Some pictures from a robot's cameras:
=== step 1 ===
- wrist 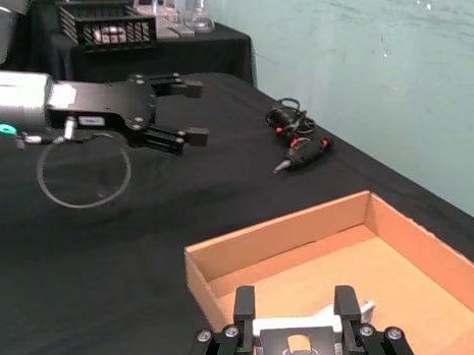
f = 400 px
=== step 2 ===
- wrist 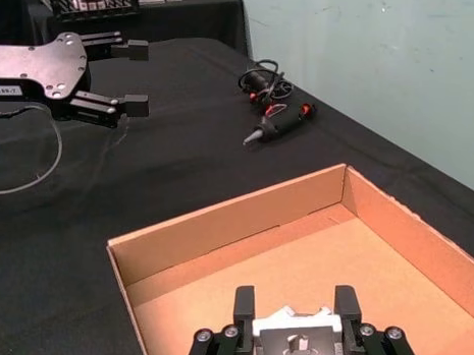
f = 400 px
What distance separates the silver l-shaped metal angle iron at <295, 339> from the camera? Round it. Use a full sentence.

Measured from the camera, the silver l-shaped metal angle iron at <295, 339> is 14 centimeters away.

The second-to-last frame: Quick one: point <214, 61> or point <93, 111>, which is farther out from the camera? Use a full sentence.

Between point <93, 111> and point <214, 61>, the object deeper in the scene is point <214, 61>.

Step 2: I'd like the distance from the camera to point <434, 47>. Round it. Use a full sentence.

Seen from the camera, point <434, 47> lies at a depth of 67 centimeters.

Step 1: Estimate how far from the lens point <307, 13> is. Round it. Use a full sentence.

Relative to the camera, point <307, 13> sits at a depth of 106 centimeters.

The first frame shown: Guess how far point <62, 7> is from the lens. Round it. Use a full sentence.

The range from the camera to point <62, 7> is 121 centimeters.

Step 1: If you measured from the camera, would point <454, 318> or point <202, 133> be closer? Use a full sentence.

Of point <454, 318> and point <202, 133>, the one in front from the camera's view is point <454, 318>.

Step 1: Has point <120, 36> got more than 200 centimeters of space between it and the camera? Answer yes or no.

No

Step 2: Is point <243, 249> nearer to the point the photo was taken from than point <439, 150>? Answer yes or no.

Yes

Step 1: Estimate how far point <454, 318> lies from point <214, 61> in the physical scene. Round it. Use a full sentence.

As the crow flies, point <214, 61> to point <454, 318> is 115 centimeters.

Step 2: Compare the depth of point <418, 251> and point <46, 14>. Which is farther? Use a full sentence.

Of point <418, 251> and point <46, 14>, the one sitting further away is point <46, 14>.

